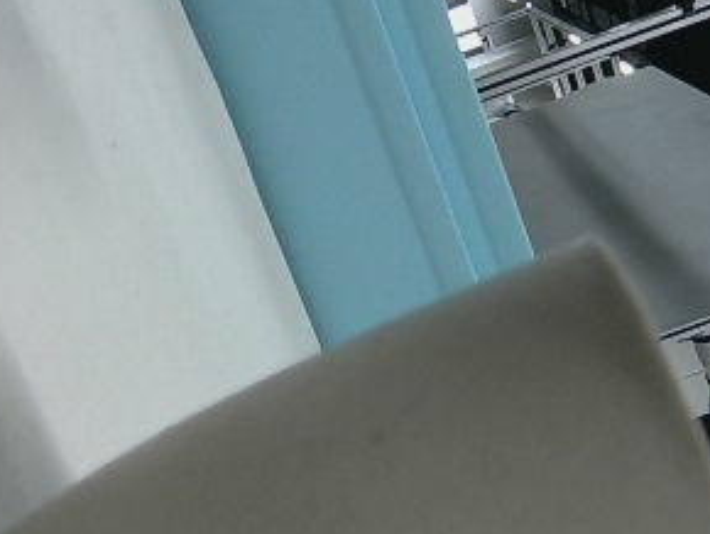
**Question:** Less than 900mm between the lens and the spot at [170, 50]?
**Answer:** Yep.

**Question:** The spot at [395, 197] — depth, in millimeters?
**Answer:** Around 572mm.

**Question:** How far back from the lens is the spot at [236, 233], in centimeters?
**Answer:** Around 47.9cm.

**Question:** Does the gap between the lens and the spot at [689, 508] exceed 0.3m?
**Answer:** Nope.

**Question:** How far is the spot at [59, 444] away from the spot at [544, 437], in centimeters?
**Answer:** Around 12.2cm.

